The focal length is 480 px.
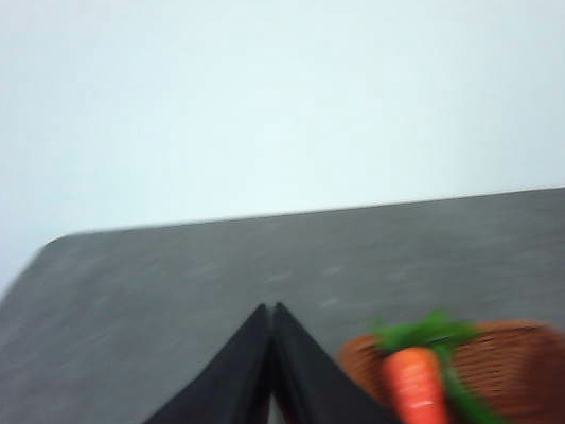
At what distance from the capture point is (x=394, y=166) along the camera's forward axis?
2.715 feet

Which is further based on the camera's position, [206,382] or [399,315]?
[399,315]

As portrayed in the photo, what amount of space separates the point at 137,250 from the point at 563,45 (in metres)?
0.755

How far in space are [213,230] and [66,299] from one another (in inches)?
9.99

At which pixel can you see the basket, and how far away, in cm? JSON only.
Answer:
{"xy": [518, 381], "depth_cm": 42.9}

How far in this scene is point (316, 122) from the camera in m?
0.779

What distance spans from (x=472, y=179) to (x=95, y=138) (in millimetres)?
636

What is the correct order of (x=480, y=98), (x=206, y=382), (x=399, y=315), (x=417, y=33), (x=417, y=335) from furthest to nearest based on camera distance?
1. (x=480, y=98)
2. (x=417, y=33)
3. (x=399, y=315)
4. (x=417, y=335)
5. (x=206, y=382)

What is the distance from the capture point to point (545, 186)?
0.875 m

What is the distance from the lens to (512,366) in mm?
432

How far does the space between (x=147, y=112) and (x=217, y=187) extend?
16.2 cm

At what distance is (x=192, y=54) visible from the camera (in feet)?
2.330

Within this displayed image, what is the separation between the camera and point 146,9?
26.64 inches

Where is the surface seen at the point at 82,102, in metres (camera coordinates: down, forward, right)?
(-0.165, 0.719, -0.301)

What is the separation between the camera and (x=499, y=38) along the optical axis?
0.755 m

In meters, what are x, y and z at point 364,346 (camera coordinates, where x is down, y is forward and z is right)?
(0.116, 0.423, 0.071)

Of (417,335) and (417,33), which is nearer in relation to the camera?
(417,335)

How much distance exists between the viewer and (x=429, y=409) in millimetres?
373
